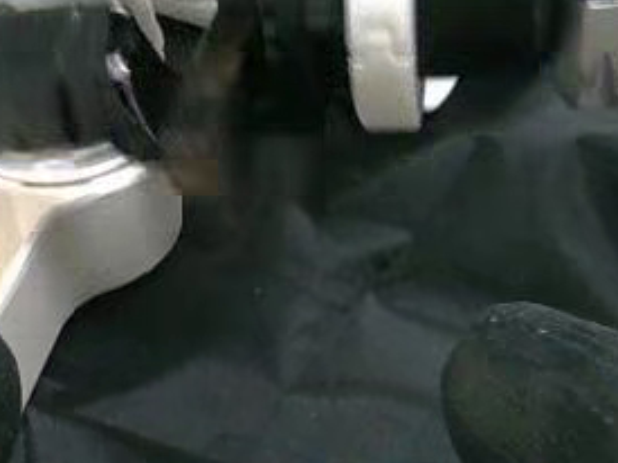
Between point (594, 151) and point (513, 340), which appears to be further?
point (594, 151)

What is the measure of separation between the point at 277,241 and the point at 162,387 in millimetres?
53

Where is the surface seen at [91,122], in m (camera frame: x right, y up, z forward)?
(-0.037, 0.019, 0.154)

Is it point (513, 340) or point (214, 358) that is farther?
point (214, 358)

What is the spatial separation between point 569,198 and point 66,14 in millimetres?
149

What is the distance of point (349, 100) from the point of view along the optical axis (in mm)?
169

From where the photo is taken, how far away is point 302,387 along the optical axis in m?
0.201

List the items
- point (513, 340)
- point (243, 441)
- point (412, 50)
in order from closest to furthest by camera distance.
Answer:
1. point (513, 340)
2. point (412, 50)
3. point (243, 441)

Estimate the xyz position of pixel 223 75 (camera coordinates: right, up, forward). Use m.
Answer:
(-0.015, 0.027, 0.158)

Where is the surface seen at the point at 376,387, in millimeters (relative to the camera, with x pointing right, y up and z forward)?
(14, -34, 202)

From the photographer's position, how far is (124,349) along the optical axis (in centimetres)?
20.5

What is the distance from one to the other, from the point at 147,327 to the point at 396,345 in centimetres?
5.7

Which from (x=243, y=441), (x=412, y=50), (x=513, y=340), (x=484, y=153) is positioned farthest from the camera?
(x=484, y=153)

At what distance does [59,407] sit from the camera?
0.192 m

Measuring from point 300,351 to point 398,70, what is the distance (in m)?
0.082

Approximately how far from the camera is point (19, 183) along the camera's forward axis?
18.6 centimetres

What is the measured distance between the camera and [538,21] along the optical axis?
0.149 meters

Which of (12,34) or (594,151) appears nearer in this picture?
(12,34)

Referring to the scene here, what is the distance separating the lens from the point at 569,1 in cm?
14.7

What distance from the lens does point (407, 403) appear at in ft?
0.654

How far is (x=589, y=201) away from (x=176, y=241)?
107mm

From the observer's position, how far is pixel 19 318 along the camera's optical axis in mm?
173

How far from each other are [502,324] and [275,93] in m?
0.086
